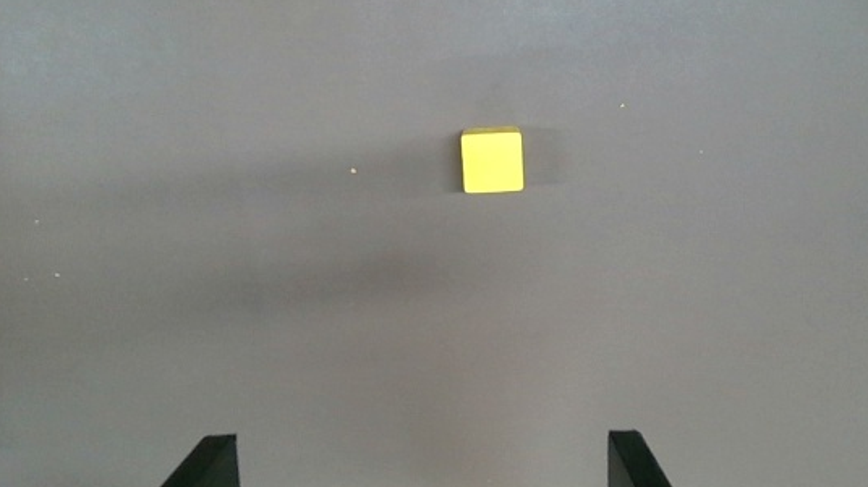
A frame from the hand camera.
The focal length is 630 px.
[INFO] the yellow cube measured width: 2 in
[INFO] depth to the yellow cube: 20 in
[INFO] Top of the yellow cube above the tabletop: 2 in
